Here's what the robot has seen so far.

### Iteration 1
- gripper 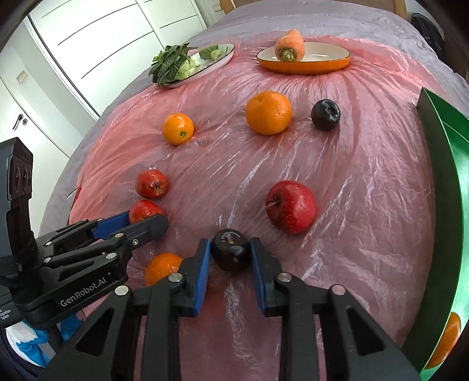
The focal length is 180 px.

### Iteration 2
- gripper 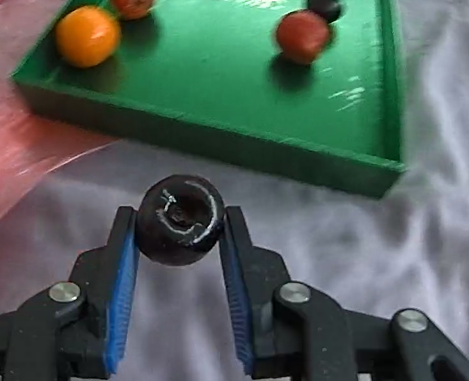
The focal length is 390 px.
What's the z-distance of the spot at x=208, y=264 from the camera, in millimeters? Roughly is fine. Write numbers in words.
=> One hundred seventy-five millimetres
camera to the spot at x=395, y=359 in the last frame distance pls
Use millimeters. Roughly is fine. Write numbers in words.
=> Seventy-one millimetres
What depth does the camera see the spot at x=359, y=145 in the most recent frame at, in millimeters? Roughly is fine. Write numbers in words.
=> Two hundred nineteen millimetres
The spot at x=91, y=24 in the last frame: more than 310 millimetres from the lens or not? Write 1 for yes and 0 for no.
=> 0
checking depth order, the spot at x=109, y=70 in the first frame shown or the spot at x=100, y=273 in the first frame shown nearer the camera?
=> The spot at x=100, y=273 in the first frame shown
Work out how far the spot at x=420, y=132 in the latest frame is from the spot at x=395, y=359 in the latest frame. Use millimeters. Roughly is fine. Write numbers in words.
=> One hundred eighty millimetres
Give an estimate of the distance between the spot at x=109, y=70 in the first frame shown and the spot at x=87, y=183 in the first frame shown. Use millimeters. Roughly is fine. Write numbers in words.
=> Nine hundred thirty-eight millimetres
